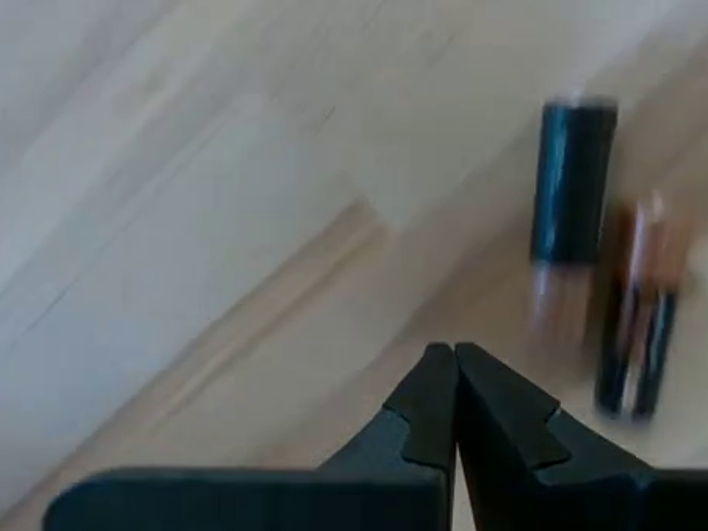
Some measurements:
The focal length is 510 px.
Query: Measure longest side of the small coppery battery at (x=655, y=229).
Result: 52 millimetres
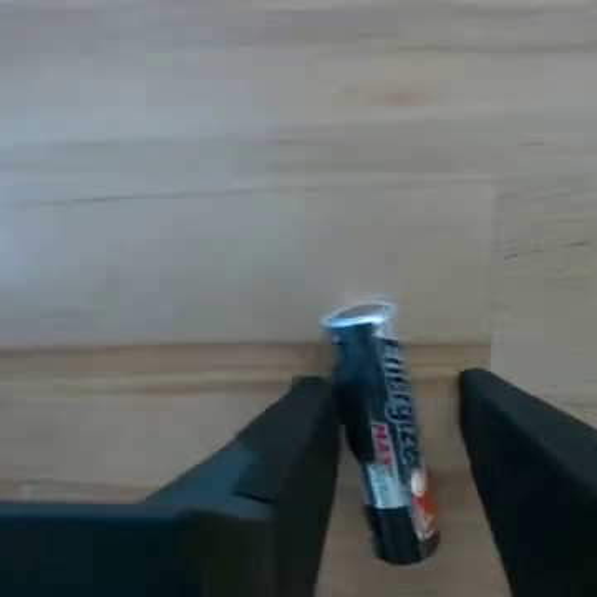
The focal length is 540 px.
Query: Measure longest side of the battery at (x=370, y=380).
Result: 44 millimetres
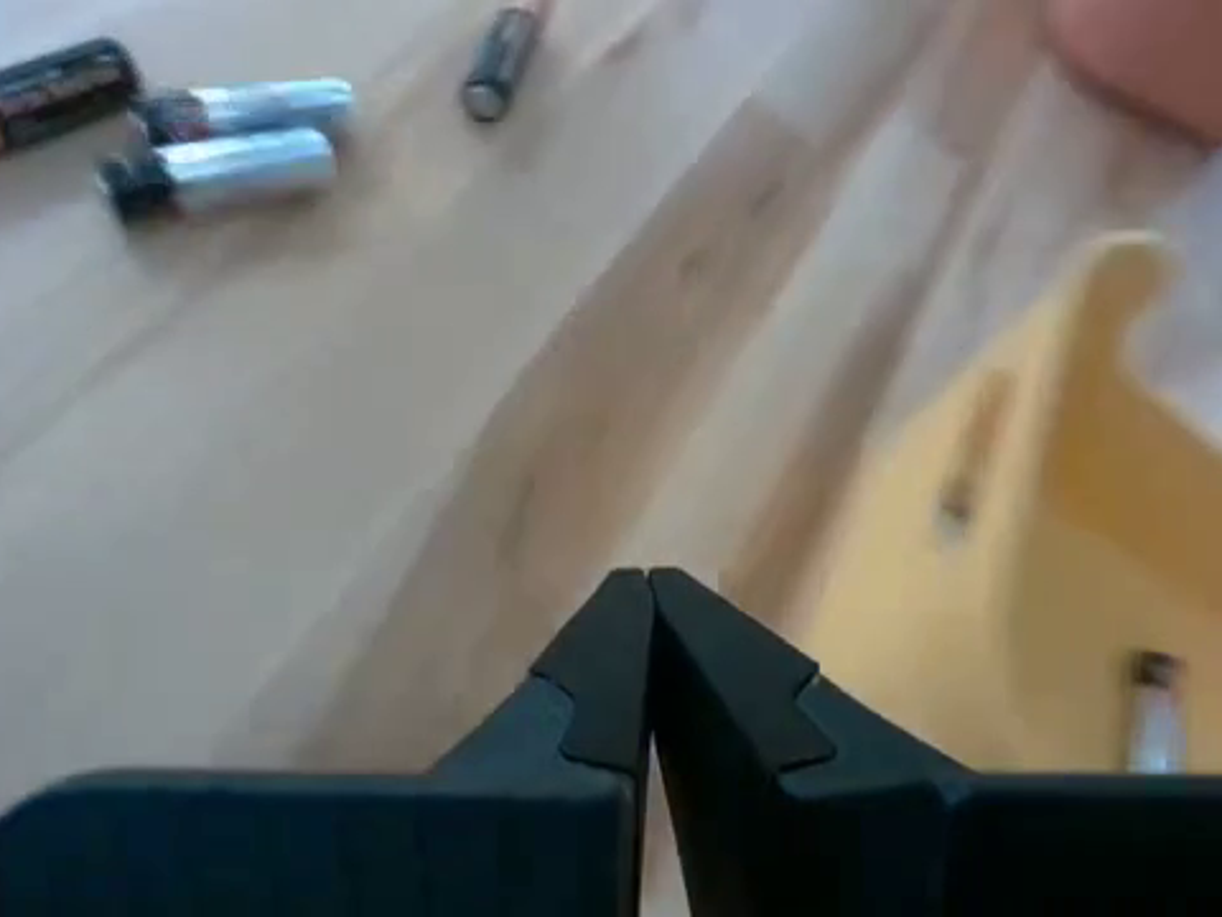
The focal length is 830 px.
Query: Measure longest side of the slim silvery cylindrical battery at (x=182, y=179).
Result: 51 millimetres
